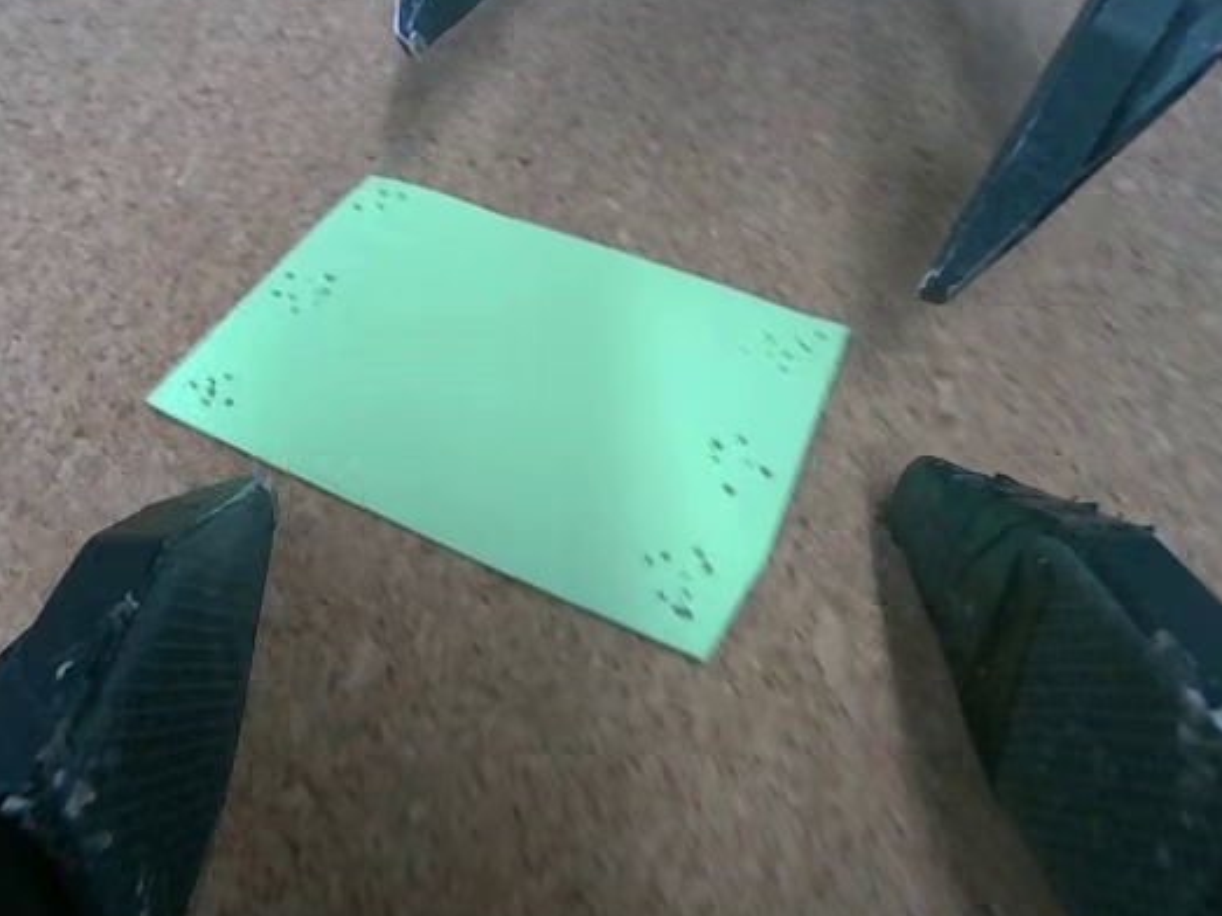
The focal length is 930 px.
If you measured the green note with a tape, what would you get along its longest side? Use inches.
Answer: Looks like 2.9in.
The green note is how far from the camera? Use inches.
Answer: Its depth is about 4.5in.
